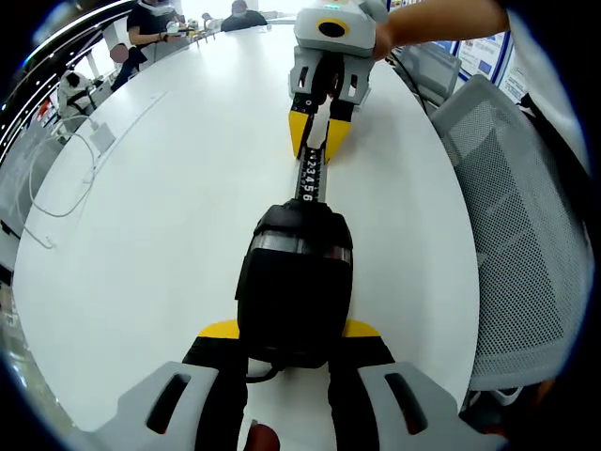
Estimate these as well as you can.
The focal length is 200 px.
Please determine whether pixel x=242, y=151 is closer to the camera than pixel x=384, y=87. Answer yes or no. yes
Which has more distance from the camera: pixel x=223, y=200 or pixel x=184, y=104? Pixel x=184, y=104.
Need the closer of pixel x=283, y=150 and pixel x=149, y=282 to the camera. Pixel x=149, y=282 sits closer.
I want to know how far pixel x=364, y=188 is from the camera. Give it in inches. It's roughly 7.9 inches from the lens.
need distance pixel x=242, y=151 to pixel x=364, y=188
Give it in inches. 5.8 inches
